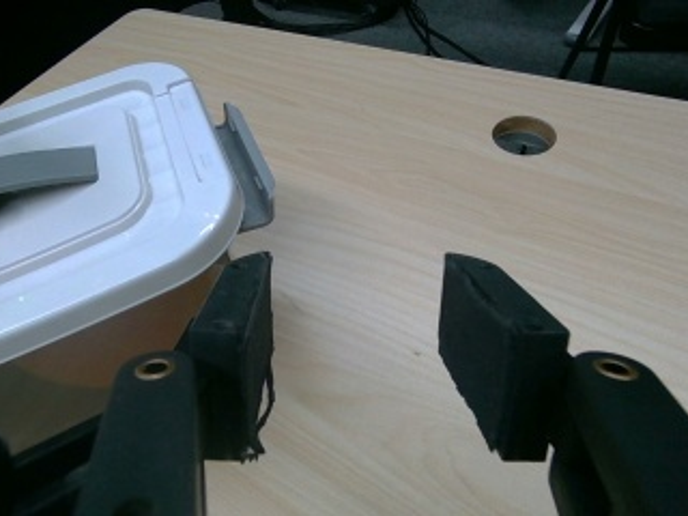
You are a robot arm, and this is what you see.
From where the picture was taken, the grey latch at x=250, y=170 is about 24.4 cm away.
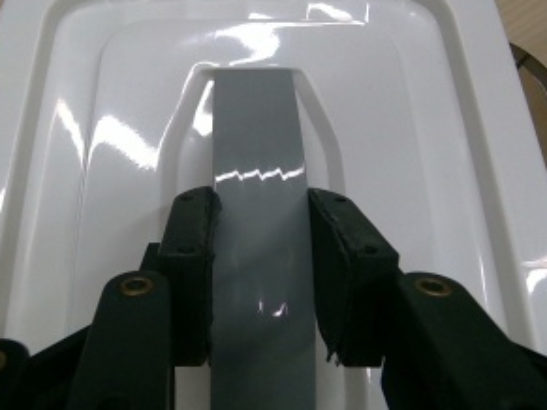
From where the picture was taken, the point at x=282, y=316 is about 8.9 cm away.
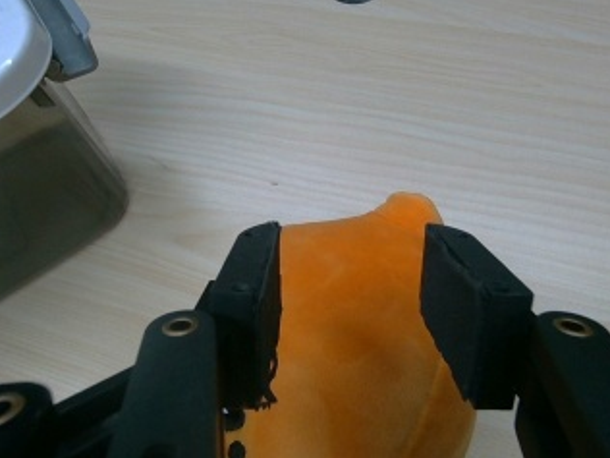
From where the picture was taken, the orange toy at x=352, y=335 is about 13.2 cm away.
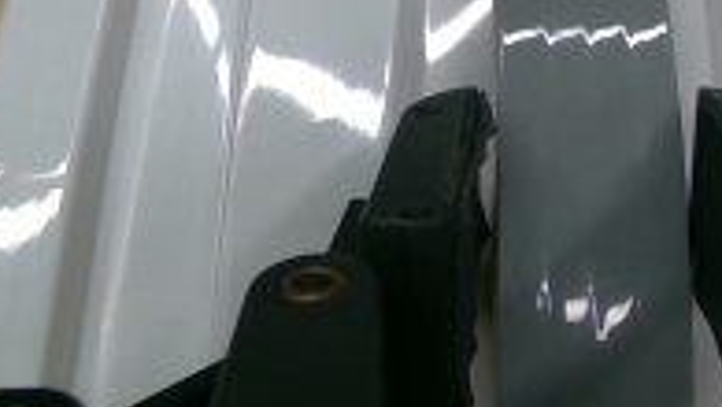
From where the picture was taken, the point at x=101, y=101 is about 15.5 cm away.
